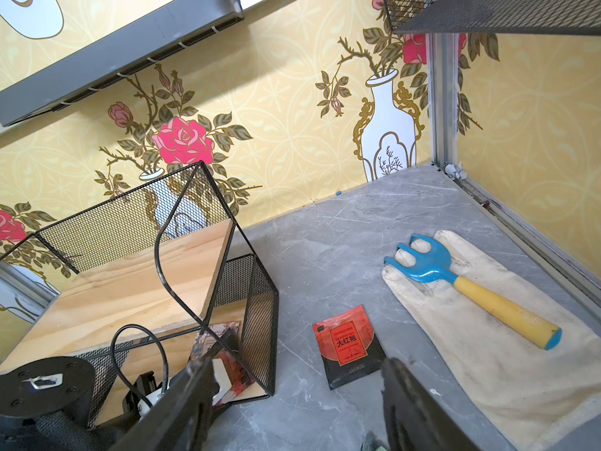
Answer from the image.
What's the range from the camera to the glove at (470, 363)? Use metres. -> 0.286 m
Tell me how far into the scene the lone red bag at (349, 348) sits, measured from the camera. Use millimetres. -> 336 mm
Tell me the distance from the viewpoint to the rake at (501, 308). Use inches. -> 11.6 in
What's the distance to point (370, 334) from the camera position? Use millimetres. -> 343 mm
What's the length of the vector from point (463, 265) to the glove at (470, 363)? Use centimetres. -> 12.9 cm
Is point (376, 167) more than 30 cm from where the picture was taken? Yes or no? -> Yes
